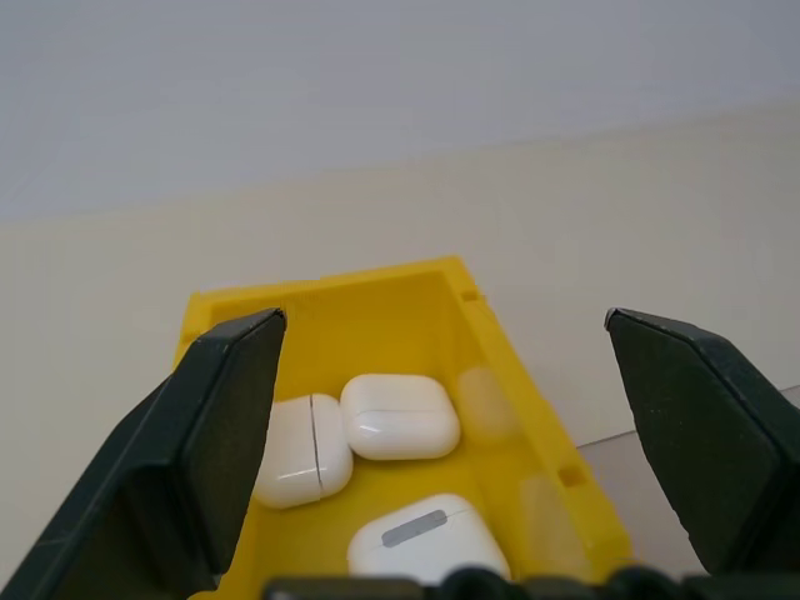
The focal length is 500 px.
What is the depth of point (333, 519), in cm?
19.5
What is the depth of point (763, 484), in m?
0.061
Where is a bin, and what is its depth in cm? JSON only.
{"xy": [418, 318], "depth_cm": 22.5}
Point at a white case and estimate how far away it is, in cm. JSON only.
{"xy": [438, 536], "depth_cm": 17.0}
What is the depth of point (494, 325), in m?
0.185
